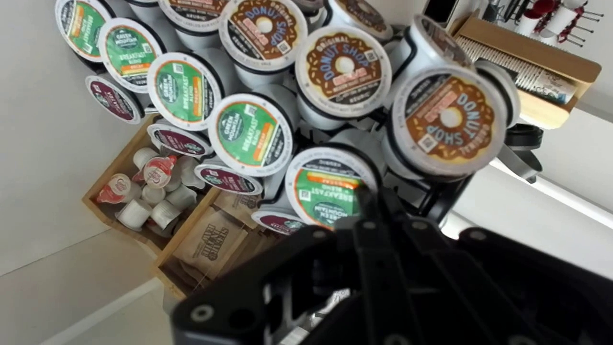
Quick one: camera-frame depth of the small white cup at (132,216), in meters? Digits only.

0.403

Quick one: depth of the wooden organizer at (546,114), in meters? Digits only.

1.124

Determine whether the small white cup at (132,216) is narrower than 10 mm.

no

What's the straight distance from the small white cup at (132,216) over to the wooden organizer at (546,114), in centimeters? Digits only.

122.4

